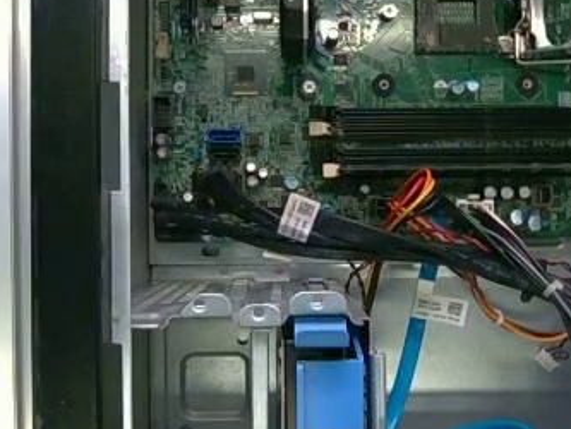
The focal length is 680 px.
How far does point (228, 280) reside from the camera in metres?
0.34

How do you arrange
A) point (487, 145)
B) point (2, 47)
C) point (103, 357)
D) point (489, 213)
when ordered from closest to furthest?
point (103, 357)
point (489, 213)
point (487, 145)
point (2, 47)

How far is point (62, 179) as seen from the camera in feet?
0.63

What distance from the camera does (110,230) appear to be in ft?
0.65

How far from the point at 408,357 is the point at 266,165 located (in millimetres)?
118

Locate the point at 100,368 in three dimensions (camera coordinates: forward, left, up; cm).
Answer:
(19.6, 5.3, -4.4)

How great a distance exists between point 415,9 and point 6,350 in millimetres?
284

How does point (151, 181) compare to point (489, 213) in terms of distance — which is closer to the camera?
point (489, 213)

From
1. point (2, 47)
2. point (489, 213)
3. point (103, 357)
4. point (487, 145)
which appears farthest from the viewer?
point (2, 47)

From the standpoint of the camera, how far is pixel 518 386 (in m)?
0.37

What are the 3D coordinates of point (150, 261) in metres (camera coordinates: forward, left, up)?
(0.357, 0.071, -0.025)

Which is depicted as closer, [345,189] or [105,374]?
[105,374]

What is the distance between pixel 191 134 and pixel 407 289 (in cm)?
13.9

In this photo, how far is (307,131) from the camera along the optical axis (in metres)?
0.35

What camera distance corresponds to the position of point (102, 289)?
0.19m

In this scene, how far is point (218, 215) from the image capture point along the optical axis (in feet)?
0.99

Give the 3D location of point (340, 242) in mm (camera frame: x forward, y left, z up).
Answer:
(279, -23, -11)

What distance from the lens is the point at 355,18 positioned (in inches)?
13.81

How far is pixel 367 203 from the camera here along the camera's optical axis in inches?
13.70

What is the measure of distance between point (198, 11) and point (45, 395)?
219 mm

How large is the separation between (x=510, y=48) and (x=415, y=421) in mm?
203

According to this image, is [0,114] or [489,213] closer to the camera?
[489,213]

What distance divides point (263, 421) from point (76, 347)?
6.2cm
